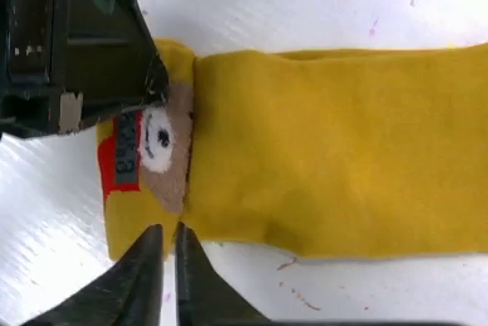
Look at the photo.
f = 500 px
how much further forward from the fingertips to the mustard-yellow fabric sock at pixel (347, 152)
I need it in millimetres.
55 millimetres.

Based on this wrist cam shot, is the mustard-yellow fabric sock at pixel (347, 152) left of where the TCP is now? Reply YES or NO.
NO.

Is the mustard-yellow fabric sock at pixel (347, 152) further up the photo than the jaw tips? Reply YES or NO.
YES.

